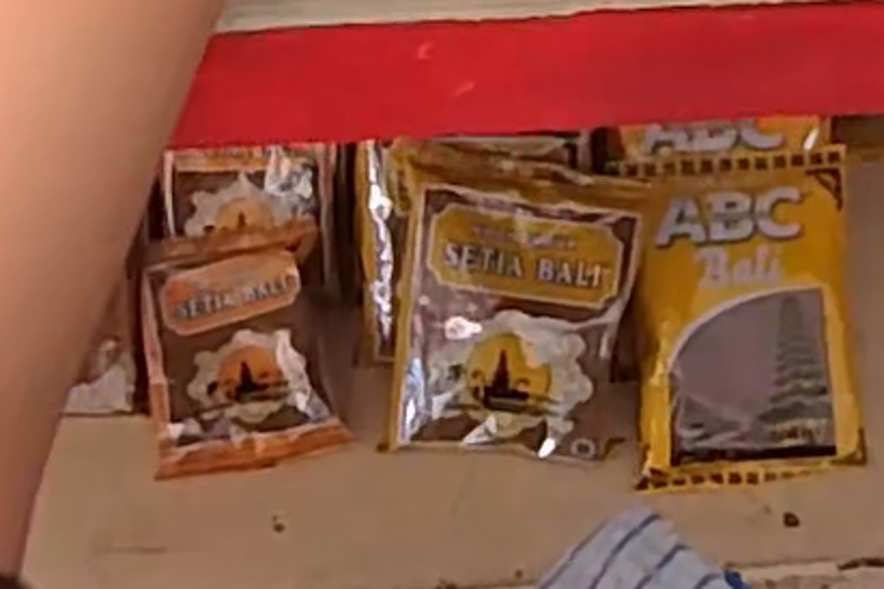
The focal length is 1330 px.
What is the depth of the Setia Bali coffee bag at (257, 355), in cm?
74.1
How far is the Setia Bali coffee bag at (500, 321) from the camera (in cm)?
70.2
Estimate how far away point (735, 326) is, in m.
0.705
